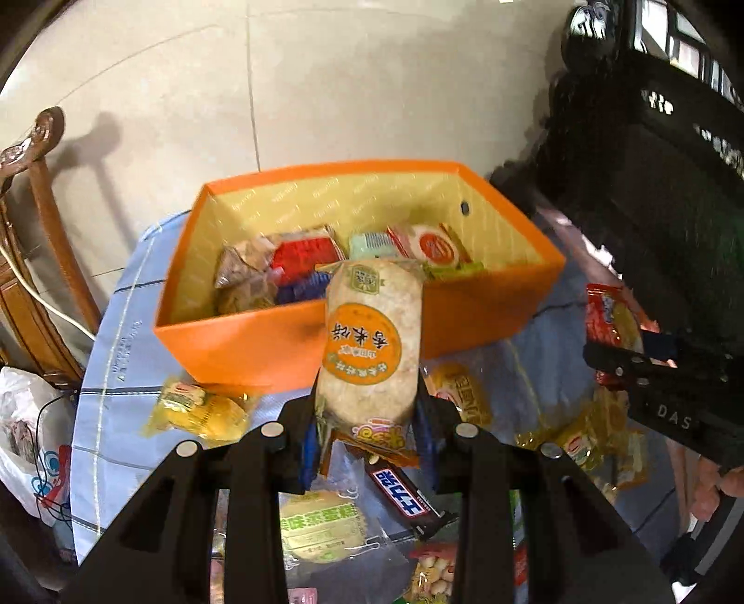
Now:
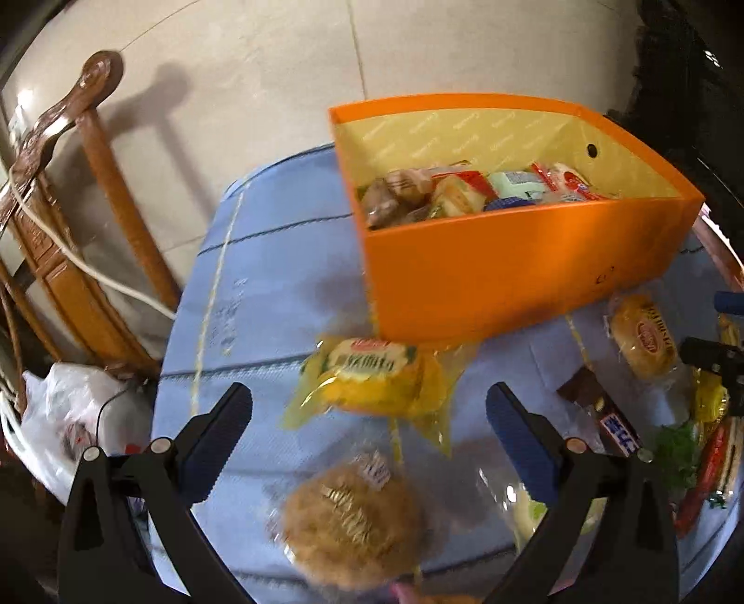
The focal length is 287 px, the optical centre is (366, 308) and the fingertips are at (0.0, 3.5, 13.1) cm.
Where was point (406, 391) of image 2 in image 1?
[200, 422]
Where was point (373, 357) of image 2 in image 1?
[182, 397]
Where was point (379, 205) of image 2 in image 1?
[231, 269]
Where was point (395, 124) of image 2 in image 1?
[260, 195]
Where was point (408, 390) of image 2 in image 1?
[201, 422]
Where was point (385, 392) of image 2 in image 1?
[188, 419]
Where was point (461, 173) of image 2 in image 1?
[311, 240]
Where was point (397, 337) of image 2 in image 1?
[209, 385]
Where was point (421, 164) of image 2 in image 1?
[283, 228]
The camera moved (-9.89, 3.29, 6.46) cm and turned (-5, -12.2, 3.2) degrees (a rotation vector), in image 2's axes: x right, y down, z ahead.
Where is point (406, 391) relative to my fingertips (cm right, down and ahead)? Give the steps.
Same point in image 1: (200, 422)
Lens distortion: too large to triangulate
Depth ≈ 14.3 cm
Right of the camera ≈ 2.1 cm
Down from the camera ≈ 4.3 cm
From the fingertips = (right, down, depth) - fingertips = (2.1, 4.3, 14.3) - (0.0, 3.5, 13.1) = (2.1, 0.8, 1.2) cm
If I closed now, would that point be between the fingertips? maybe
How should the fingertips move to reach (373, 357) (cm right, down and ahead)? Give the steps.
Same point in image 1: (182, 397)
Lens distortion: too large to triangulate
Depth ≈ 14.9 cm
Right of the camera = (x - centre x) · depth / focal length = (373 - 366) · 14.9 / 287 = 0.4 cm
Down from the camera = (y - centre y) · depth / focal length = (357 - 308) · 14.9 / 287 = 2.5 cm
From the fingertips = (right, down, depth) - fingertips = (0.4, 2.5, 14.9) - (0.0, 3.5, 13.1) = (0.4, -1.0, 1.8) cm
If I closed now, would that point be between the fingertips? no
